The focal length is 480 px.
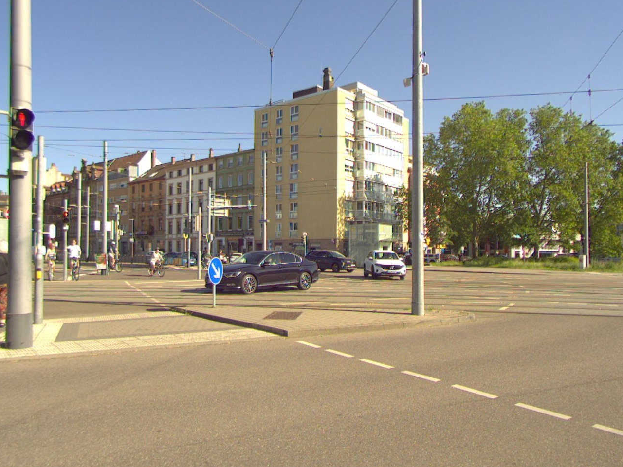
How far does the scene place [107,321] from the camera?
873cm

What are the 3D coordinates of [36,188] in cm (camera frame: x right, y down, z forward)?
(-532, -84, 893)

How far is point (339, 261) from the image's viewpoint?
3587cm

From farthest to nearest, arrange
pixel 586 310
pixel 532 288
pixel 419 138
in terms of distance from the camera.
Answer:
pixel 532 288
pixel 586 310
pixel 419 138

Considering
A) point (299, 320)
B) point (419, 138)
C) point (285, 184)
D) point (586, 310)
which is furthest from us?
point (285, 184)

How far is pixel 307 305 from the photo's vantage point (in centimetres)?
1083

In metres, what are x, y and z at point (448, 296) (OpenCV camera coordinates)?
(4.09, 1.84, 14.66)

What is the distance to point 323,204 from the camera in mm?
65526

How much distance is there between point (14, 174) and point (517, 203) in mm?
63195

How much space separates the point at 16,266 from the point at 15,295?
0.37 meters

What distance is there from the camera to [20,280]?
636cm

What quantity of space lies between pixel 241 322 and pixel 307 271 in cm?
957

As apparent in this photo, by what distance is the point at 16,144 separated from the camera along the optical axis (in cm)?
612

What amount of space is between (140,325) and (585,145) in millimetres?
73727

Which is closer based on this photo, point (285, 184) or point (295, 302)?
point (295, 302)

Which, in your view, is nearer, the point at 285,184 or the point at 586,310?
the point at 586,310

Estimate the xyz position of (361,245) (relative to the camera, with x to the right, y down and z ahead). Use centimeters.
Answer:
(494, 122, 4830)

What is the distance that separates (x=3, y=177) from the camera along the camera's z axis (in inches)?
249

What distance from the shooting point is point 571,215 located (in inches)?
2364

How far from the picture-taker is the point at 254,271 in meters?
16.2

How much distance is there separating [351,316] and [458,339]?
1.99m

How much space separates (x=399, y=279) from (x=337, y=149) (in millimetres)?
43222

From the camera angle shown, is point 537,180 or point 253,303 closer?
point 253,303
